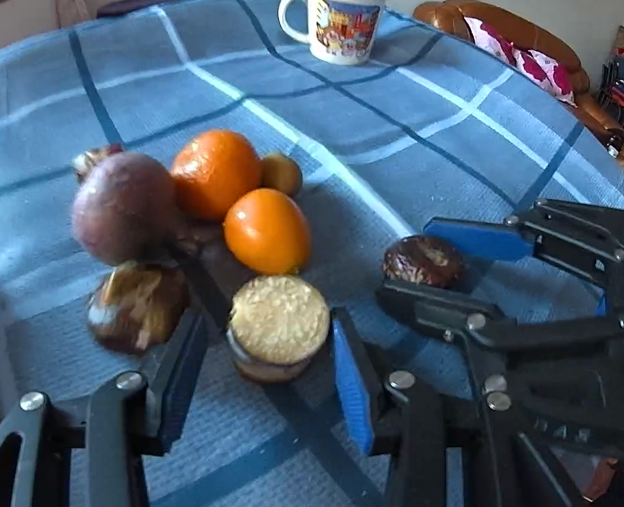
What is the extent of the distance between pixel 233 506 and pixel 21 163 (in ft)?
0.81

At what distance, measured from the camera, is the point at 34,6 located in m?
0.99

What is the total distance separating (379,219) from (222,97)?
0.17 m

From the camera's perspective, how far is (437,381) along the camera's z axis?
5.14 inches

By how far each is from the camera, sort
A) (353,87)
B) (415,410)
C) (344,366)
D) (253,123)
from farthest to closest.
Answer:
(353,87)
(253,123)
(344,366)
(415,410)

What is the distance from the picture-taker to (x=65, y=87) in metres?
0.21

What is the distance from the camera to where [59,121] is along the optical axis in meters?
0.20

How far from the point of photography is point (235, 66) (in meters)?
0.29

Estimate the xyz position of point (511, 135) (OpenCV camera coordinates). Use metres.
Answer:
(0.203, -0.111, 0.278)

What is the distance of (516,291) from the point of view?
166mm

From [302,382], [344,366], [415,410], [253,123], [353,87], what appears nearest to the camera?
[415,410]

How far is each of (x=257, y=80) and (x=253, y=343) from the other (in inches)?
10.08

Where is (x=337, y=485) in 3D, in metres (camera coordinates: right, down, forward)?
(0.012, 0.082, 0.099)

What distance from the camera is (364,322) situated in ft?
0.47

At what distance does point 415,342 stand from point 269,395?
0.07m

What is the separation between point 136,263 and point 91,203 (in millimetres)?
30

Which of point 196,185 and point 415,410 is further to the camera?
point 196,185

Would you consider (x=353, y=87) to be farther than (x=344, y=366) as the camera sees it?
Yes

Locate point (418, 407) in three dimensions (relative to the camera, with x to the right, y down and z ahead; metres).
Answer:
(0.026, 0.036, 0.071)

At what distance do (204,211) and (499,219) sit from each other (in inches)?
7.39

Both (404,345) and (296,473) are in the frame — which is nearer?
(296,473)

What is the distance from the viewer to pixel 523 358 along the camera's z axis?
9.2 centimetres

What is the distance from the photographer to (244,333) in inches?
4.13
